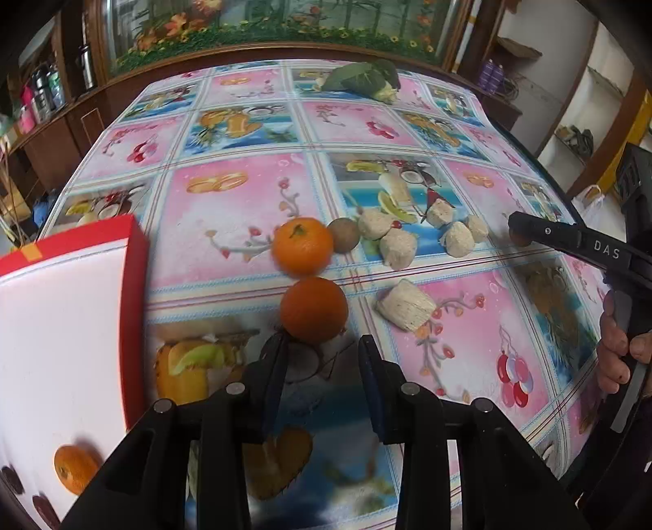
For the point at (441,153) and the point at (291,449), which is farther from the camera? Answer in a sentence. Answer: Of the point at (441,153) and the point at (291,449), the one with the larger depth is the point at (441,153).
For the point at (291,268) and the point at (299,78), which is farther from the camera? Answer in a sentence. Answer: Of the point at (291,268) and the point at (299,78), the one with the larger depth is the point at (299,78).
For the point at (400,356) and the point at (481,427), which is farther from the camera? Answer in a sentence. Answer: Of the point at (400,356) and the point at (481,427), the one with the larger depth is the point at (400,356).
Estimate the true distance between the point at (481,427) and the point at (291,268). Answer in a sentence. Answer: The vector from the point at (481,427) to the point at (291,268) has a length of 11.6 centimetres.
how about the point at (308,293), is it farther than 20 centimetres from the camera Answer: no
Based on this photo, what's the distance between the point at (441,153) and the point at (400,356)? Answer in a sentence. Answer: Taking depth into account, the point at (441,153) and the point at (400,356) are 25.9 centimetres apart.
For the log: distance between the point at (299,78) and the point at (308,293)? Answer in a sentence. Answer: From the point at (299,78) to the point at (308,293) it is 42.5 centimetres.
